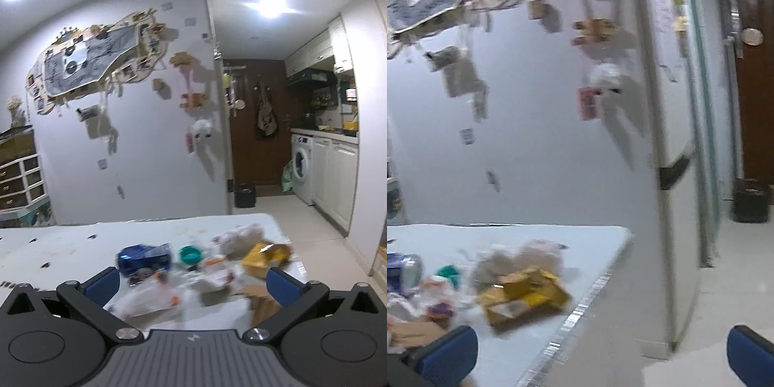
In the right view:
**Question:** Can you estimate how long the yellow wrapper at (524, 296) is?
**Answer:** about 9.0 centimetres

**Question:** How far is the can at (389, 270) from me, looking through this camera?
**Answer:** about 46.7 centimetres

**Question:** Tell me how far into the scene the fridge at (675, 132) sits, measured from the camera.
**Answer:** about 123.6 centimetres

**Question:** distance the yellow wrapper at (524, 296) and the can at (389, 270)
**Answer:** about 21.1 centimetres

